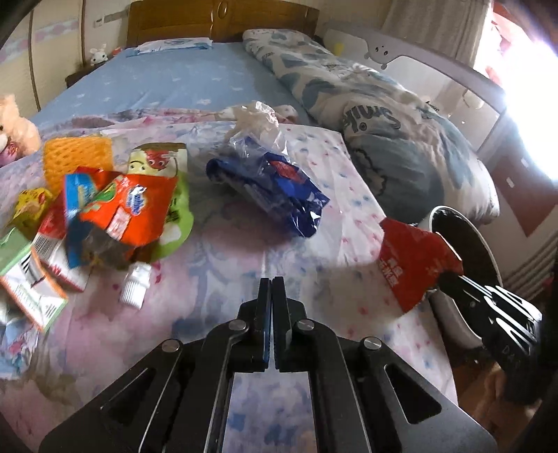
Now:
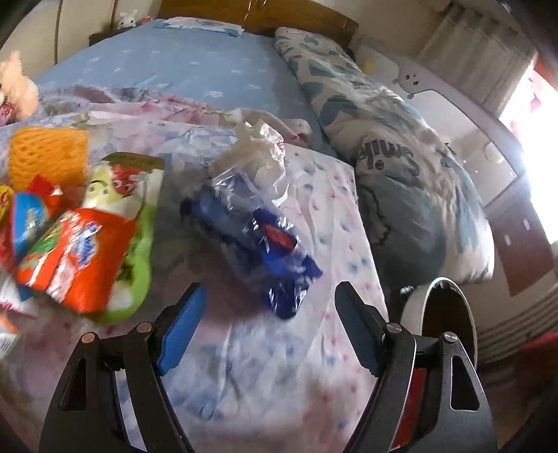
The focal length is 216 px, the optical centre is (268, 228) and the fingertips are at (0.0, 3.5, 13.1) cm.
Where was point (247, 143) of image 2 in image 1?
[246, 119]
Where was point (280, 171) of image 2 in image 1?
[278, 131]
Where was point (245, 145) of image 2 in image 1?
[245, 120]
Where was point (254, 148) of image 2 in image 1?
[253, 120]
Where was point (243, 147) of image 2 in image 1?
[245, 122]
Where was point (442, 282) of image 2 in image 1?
[443, 209]
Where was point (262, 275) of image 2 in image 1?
[281, 201]
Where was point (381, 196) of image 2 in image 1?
[372, 153]
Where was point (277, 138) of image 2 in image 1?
[269, 111]
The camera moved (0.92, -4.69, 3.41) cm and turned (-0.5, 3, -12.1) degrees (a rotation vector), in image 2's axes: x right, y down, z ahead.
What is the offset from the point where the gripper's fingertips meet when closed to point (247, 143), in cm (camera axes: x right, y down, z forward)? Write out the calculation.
In image 1: (246, 119)
Lens distortion: too large to triangulate
Estimated depth ≈ 14.6 cm
Right of the camera ≈ -1.6 cm
Down from the camera ≈ -6.1 cm
Offset = (right, down, depth) - fingertips = (-1.6, -6.1, 14.6) - (0.0, 3.5, 13.1) = (-1.6, -9.6, 1.5) cm
Between the fingers? no
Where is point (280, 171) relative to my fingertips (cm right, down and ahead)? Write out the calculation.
In image 1: (278, 131)
Lens distortion: too large to triangulate
Estimated depth ≈ 14.9 cm
Right of the camera = (x - centre x) · depth / focal length = (280 - 268) · 14.9 / 216 = 0.8 cm
Down from the camera = (y - centre y) · depth / focal length = (171 - 228) · 14.9 / 216 = -3.9 cm
Offset = (right, down, depth) - fingertips = (0.8, -3.9, 14.9) - (0.0, 3.5, 13.1) = (0.8, -7.4, 1.8) cm
Between the fingers? no
